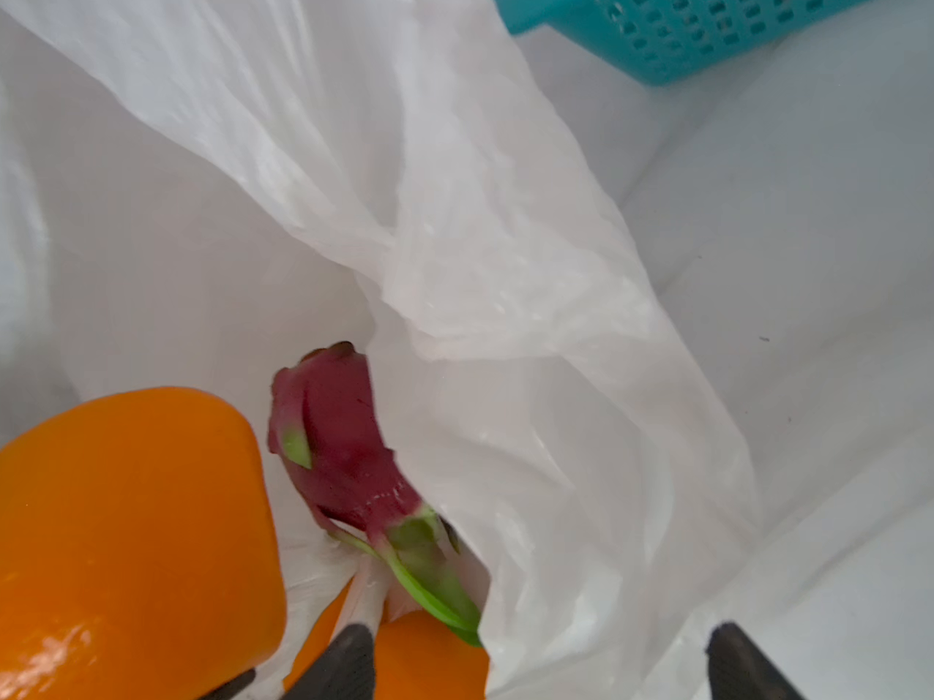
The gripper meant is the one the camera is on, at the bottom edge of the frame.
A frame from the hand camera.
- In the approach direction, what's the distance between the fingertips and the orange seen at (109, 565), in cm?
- 0.5 centimetres or so.
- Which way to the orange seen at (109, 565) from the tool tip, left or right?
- I'm going with left.
